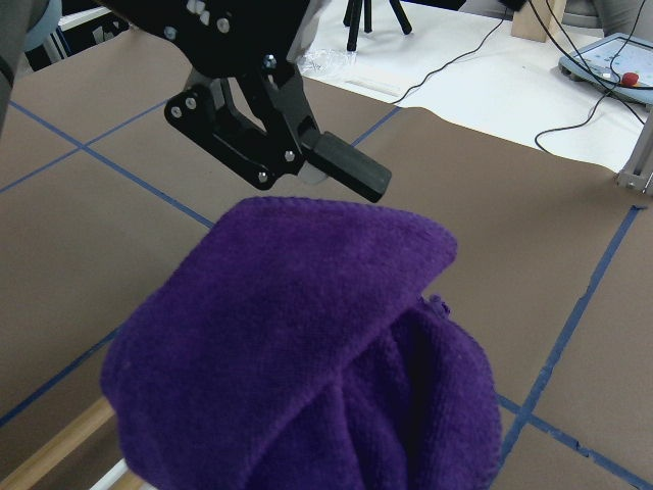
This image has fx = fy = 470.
From pixel (x=10, y=457), how far is pixel (x=90, y=217) (metres)? It comes to 0.348 metres.
Quick one: pixel (x=223, y=372) or pixel (x=90, y=217), which is farther out from the camera? Farther: pixel (x=90, y=217)
Pixel (x=105, y=327) is how far from the camera (metres)? Depth: 0.552 metres.
In this picture, how far from the camera is pixel (x=466, y=130) (metres)? It's about 0.765 metres away.
Give me the direct distance from pixel (x=32, y=387) to pixel (x=223, y=372). (Unit: metres) 0.473 metres or so.
How far off is pixel (x=105, y=327) from pixel (x=466, y=130) (metres)? Around 0.600 metres.
Can you tell how far pixel (x=359, y=98) is from the camera (metres)? Looks like 0.868 metres.
